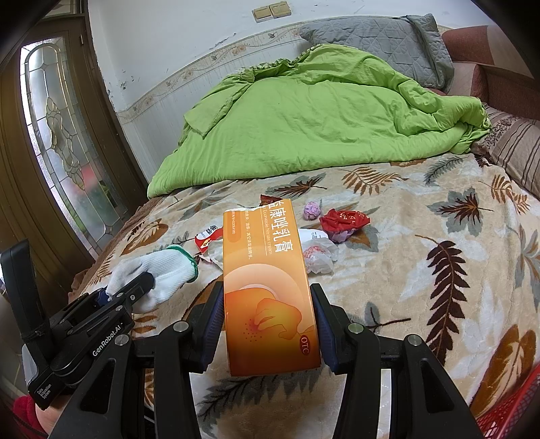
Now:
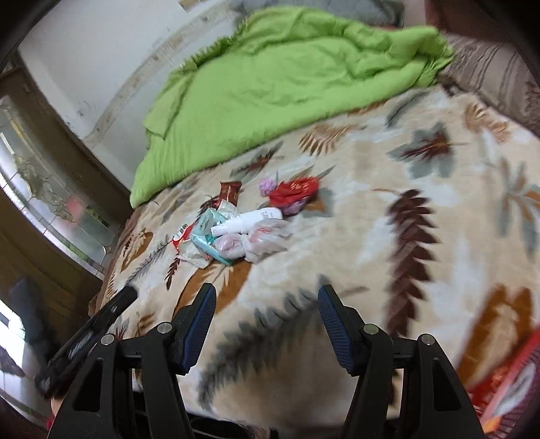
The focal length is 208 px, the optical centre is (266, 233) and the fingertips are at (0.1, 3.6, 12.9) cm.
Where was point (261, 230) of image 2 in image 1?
[316, 248]
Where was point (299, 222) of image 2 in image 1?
[344, 250]
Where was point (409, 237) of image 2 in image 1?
[446, 280]
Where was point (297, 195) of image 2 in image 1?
[347, 224]
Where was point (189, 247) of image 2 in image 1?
[219, 248]
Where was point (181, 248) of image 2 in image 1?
[209, 248]
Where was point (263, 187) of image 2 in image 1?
[309, 210]
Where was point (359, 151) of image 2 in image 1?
[404, 199]
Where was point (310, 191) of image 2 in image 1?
[359, 225]
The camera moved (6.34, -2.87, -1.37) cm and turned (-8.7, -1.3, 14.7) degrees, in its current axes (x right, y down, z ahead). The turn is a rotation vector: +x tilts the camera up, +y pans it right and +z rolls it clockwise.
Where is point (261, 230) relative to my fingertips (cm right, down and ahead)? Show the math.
Same point in image 1: (316, 248)
Lens distortion: small
With the camera's turn undone = (316, 248) rotated by (8.7, 1.3, -14.7) degrees = (319, 203)
Shift in x = 319 - 261 = 58 px
Pixels from centre = 319 - 266 = 53 px
Depth = (focal length * move right - pixels from centre * move ahead) / shift = (208 * 6.34 - 53 * (-1.37)) / 58 = (1318.72 - (-72.61)) / 58 = 1391.33 / 58 = 24.0 cm
Right of the camera = (x - centre x) * depth / focal length = (261 - 266) * 24.0 / 208 = -0.6 cm
Down from the camera = (y - centre y) * depth / focal length = (230 - 233) * 24.0 / 208 = -0.3 cm
From the fingertips = (right, down, depth) - fingertips = (-0.6, -0.3, 24.0) - (0.1, 3.6, 12.9) = (-0.7, -3.9, 11.1) cm
If I closed now, would that point be between the fingertips? no
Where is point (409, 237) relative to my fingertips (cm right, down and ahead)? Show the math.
Same point in image 1: (446, 280)
Lens distortion: too large to triangulate
Estimated depth: about 17.1 cm
Right of the camera: about 14.2 cm
Down from the camera: about 0.4 cm
From the fingertips = (right, down, depth) - fingertips = (14.2, 0.4, 17.1) - (0.1, 3.6, 12.9) = (14.1, -3.2, 4.2) cm
If I closed now, would that point be between the fingertips? no
